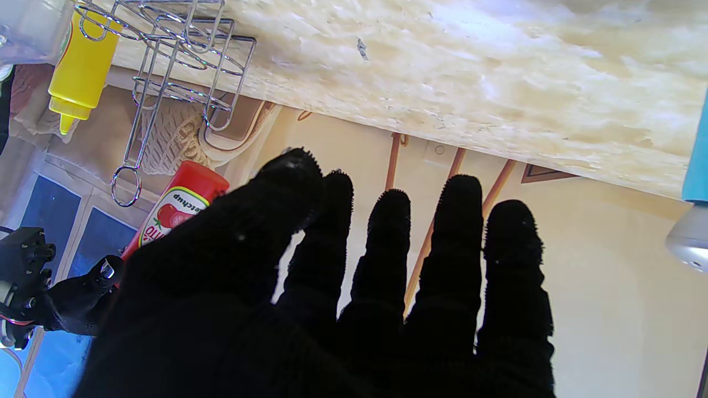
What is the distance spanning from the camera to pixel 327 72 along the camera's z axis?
0.312 meters

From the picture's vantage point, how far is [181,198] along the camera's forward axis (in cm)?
26.9

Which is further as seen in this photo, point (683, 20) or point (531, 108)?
point (531, 108)

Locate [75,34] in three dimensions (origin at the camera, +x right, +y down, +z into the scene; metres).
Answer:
(-0.326, -0.202, 0.351)

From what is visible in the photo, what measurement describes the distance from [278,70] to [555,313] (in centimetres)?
44.9

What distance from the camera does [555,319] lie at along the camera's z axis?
368 millimetres

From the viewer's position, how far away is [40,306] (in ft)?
0.935

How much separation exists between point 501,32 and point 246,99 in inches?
20.26

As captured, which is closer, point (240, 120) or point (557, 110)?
point (557, 110)

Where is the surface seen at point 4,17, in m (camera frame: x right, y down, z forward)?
(-0.155, -0.084, 0.131)

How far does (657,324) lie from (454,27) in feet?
1.279

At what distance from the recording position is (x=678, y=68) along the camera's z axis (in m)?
0.145

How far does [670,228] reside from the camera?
339 mm

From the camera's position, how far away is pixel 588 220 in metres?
0.374

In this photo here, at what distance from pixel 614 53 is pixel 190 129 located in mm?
642

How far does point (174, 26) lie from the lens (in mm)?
315
